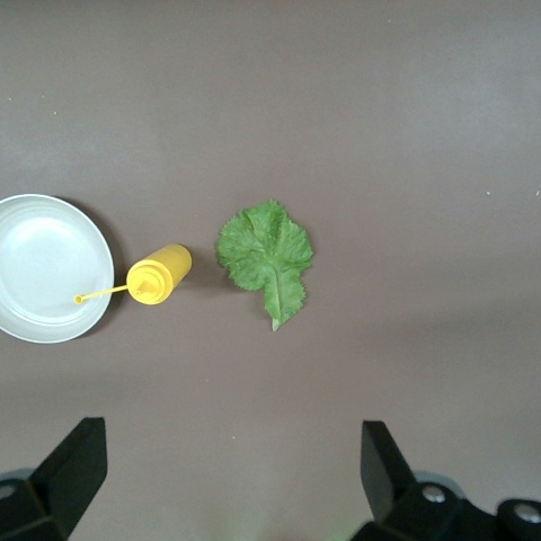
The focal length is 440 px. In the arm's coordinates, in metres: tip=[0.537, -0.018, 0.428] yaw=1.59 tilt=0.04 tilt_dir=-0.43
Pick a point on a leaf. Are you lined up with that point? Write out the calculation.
Leaf: pixel (265, 250)
Spot straight below the gripper: (261, 269)
Gap right in the image: about 0.006 m
Gap up in the image: about 0.024 m
Image right, in the arm's axes = (cos(yaw), sin(yaw)) = (cos(1.59), sin(1.59)) = (-0.019, 1.000)
Image up, in the arm's axes = (-sin(yaw), cos(yaw)) = (-1.000, -0.019)
Move = gap right * image right + gap up * image up = 0.006 * (-0.019, 1.000) + 0.024 * (-1.000, -0.019) = (-0.024, 0.006) m
Target = tip + move = (0.537, -0.018) + (-0.024, 0.006) = (0.513, -0.012) m
Length of the move = sqrt((-0.024)^2 + 0.006^2) = 0.025 m
Lined up (within 0.02 m)? 0.025 >= 0.02, so no
